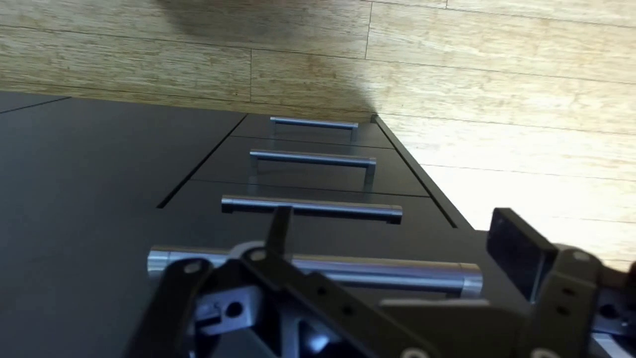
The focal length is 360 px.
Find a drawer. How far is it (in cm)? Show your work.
Location: (228, 167)
Opposite edges: (208, 158), (412, 172)
Apparent span = √((412 − 208)² + (172 − 158)²) = 204 px
Real span ≈ 31.6 cm
Distance from the camera = focal length × real span ÷ apparent span = 360 × 31.6 ÷ 204 = 55.8 cm
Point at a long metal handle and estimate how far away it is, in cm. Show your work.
Location: (332, 209)
Opposite edges: (221, 202), (402, 215)
Apparent span = √((402 − 221)² + (215 − 202)²) = 181 px
Real span ≈ 17.2 cm
Distance from the camera = focal length × real span ÷ apparent span = 360 × 17.2 ÷ 181 = 34.2 cm
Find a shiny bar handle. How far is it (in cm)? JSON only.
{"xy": [350, 126], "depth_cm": 73.9}
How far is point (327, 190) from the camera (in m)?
0.48
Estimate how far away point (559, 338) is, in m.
0.07
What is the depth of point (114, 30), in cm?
93.6
